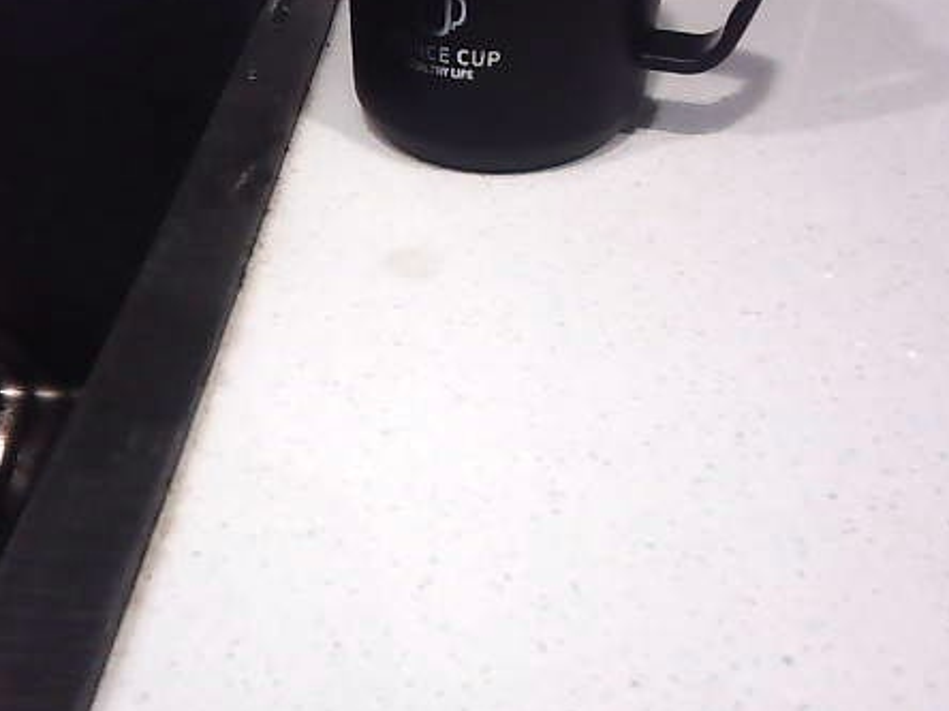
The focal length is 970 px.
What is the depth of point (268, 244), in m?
0.248
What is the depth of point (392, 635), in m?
0.163
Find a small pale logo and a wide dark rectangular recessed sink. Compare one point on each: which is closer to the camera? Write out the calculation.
Small pale logo: at (454, 58), depth ≈ 24.4 cm
Wide dark rectangular recessed sink: at (116, 475), depth ≈ 18.6 cm
Depths: 18.6 < 24.4
Answer: wide dark rectangular recessed sink
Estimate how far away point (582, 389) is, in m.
0.204
